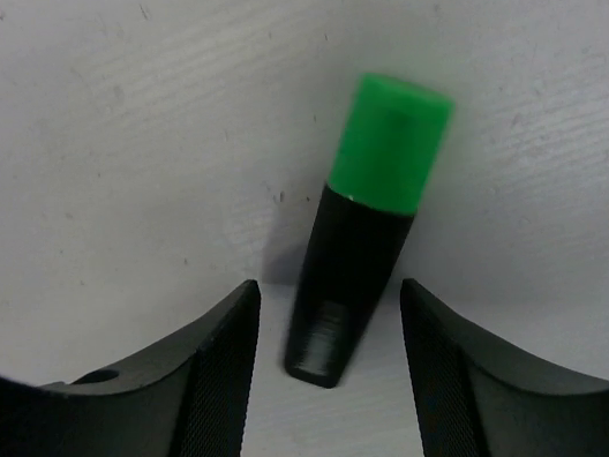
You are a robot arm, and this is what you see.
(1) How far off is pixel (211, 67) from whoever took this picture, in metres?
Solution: Roughly 0.131 m.
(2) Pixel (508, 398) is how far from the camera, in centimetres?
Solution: About 6.3 cm.
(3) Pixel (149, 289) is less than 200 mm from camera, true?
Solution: yes
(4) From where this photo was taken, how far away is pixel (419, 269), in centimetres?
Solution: Close to 14.5 cm.
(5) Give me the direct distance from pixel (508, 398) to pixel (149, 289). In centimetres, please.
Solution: Roughly 13.5 cm in a straight line.
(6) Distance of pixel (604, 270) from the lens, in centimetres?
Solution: I'd say 13.3 cm.
